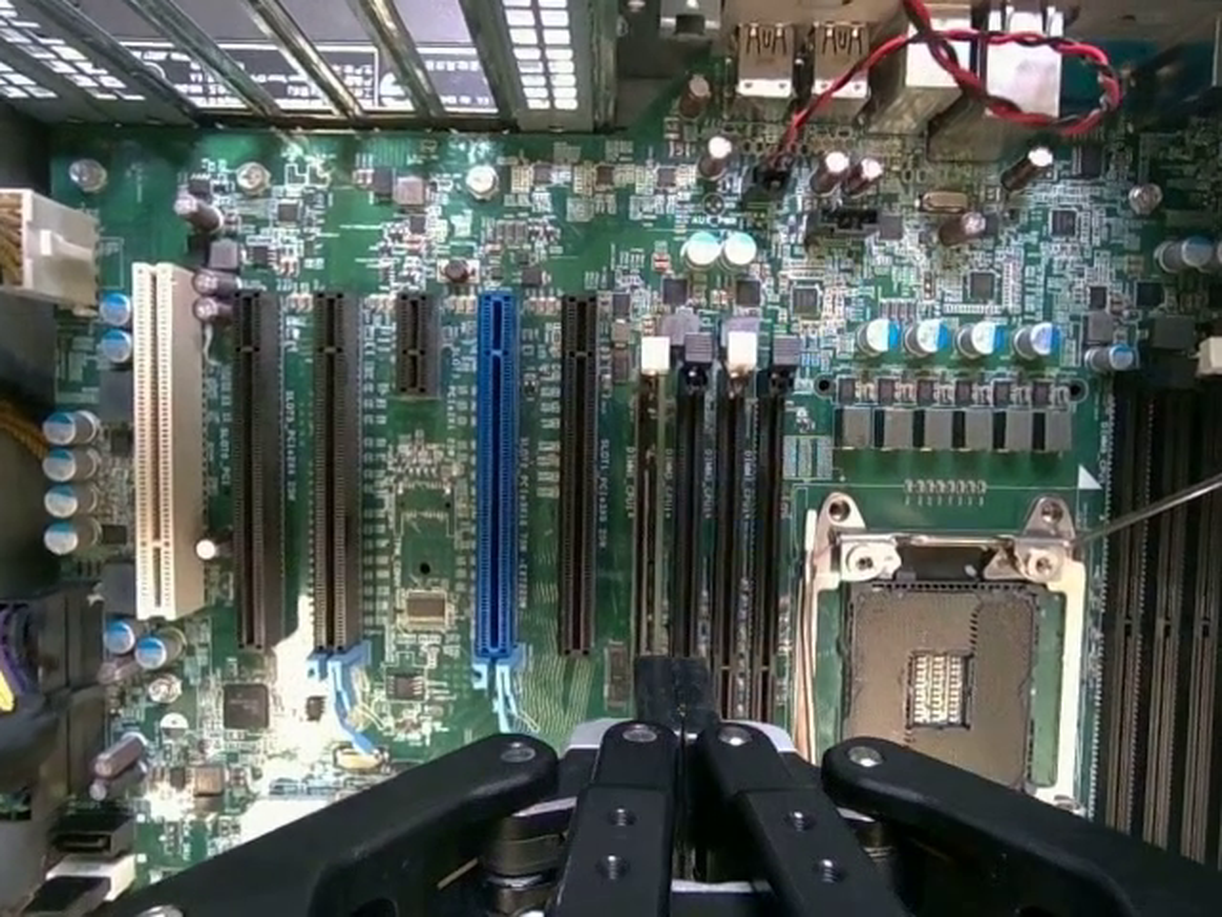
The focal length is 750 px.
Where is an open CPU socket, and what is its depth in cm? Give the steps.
Position in the image: (948, 648)
Opposite edges: (818, 645), (1076, 649)
Span in pixels = √((1076 − 818)² + (649 − 645)²) = 258 px
True span ≈ 6.9 cm
Distance from the camera = focal length × true span / span in pixels = 750 × 6.9 / 258 = 20.1 cm
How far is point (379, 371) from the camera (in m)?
0.19
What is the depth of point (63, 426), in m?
0.18
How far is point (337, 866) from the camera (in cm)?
7.7
